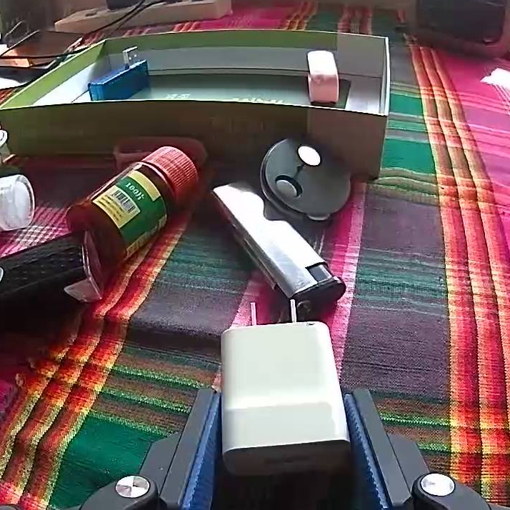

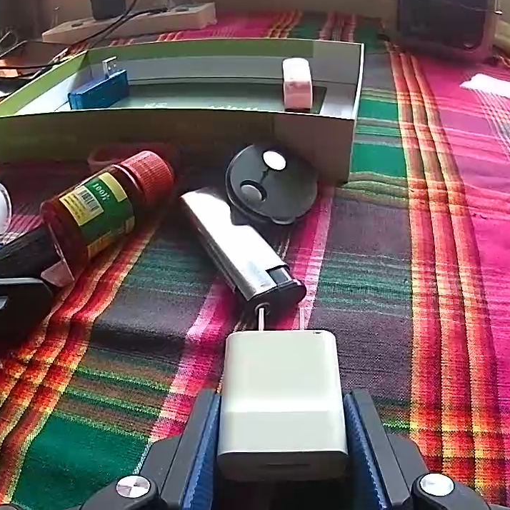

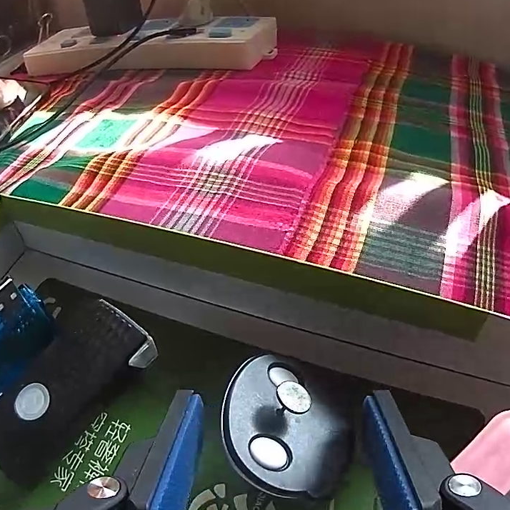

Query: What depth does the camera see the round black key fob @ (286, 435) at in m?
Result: 0.114 m
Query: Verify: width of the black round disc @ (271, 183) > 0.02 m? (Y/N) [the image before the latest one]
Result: Y
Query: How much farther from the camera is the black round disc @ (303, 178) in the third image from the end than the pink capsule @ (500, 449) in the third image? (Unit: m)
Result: 0.085 m
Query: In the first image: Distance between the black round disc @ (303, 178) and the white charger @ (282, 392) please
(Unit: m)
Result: 0.106 m
